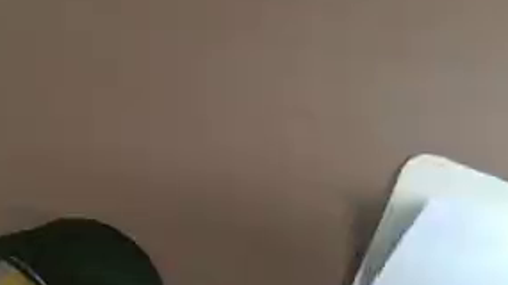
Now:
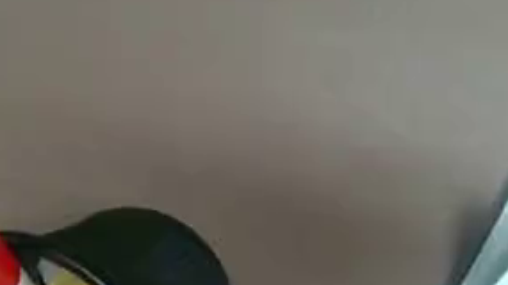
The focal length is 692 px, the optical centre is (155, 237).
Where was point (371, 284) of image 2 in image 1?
[283, 274]
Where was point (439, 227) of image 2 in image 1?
[336, 220]
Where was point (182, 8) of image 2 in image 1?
[108, 42]
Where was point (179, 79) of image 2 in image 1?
[108, 103]
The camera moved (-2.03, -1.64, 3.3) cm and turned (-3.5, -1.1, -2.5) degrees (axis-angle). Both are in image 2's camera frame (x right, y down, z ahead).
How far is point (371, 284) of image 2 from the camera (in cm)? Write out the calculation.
Match in image 1: (283, 274)
Lens distortion: small
With the camera's turn undone = (283, 274) rotated by (3.5, 1.1, 2.5) degrees = (296, 238)
Shift in x = 296 - 371 = -75 px
Pixels from centre = 296 - 155 = 141 px
Depth = (focal length * move right - pixels from centre * move ahead) / shift = (692 * (-2.03) - 141 * 3.3) / (-75) = (-1404.76 - 465.3) / (-75) = -1870.06 / (-75) = 24.9 cm
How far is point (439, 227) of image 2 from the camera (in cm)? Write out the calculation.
Match in image 1: (336, 220)
Lens distortion: small
With the camera's turn undone = (336, 220) rotated by (3.5, 1.1, 2.5) degrees = (352, 186)
Shift in x = 352 - 439 = -87 px
Pixels from centre = 352 - 155 = 197 px
Depth = (focal length * move right - pixels from centre * move ahead) / shift = (692 * (-2.03) - 197 * 3.3) / (-87) = (-1404.76 - 650.1) / (-87) = -2054.86 / (-87) = 23.6 cm
